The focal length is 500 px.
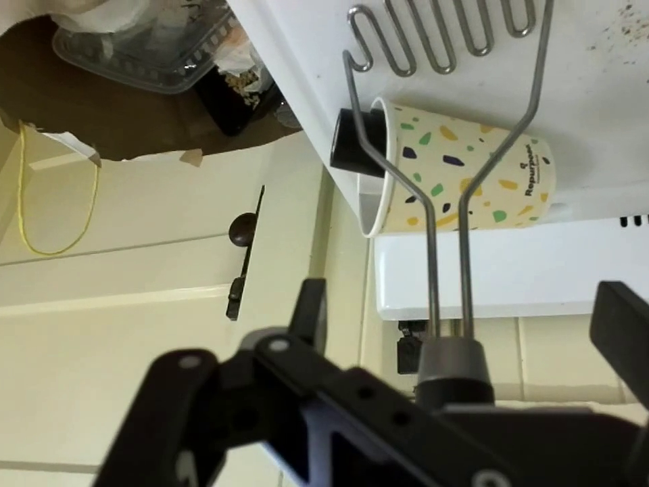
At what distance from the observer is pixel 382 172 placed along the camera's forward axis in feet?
1.04

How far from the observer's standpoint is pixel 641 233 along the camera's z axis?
399 millimetres

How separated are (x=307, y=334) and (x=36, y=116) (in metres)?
0.47

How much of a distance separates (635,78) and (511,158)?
0.08m

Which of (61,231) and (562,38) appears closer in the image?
(562,38)

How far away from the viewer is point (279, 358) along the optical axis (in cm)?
11.1

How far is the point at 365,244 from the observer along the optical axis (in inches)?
23.56

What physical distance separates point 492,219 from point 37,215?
3.608 ft

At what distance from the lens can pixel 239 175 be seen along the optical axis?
2.947 ft

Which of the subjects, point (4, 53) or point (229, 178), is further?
point (229, 178)

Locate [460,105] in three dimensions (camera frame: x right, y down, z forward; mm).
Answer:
(85, -87, 305)

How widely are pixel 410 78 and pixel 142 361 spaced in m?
0.68

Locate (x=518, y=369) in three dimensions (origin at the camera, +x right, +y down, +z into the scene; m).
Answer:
(0.185, 0.120, 0.458)

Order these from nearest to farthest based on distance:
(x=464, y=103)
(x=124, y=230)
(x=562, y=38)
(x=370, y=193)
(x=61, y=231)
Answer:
(x=562, y=38)
(x=464, y=103)
(x=370, y=193)
(x=124, y=230)
(x=61, y=231)

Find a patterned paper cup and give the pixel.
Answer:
(469, 168)

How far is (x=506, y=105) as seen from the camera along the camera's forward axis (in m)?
0.30

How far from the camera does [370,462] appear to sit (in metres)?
0.08

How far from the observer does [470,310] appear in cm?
17.6
